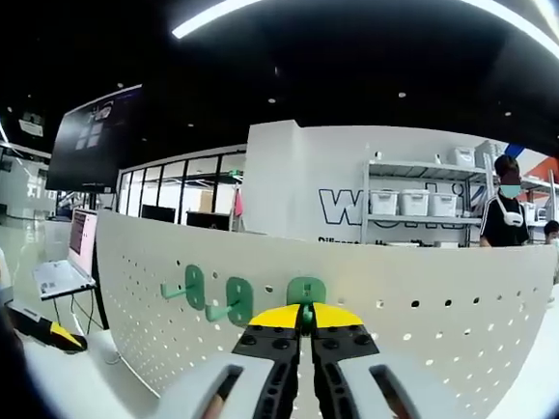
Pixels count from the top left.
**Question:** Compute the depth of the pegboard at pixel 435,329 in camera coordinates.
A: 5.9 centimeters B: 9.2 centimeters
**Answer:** B

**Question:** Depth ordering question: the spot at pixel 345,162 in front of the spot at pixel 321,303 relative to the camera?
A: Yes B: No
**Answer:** B

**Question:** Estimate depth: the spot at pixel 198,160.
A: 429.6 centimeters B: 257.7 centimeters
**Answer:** A

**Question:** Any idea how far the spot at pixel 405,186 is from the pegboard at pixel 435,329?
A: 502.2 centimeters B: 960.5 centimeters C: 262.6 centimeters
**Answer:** C

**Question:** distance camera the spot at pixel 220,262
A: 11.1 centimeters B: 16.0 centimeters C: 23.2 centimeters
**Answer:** B

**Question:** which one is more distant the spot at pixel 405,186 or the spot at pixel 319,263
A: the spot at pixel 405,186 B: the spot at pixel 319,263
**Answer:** A

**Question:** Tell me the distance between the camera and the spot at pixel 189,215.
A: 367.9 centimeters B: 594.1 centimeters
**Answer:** A

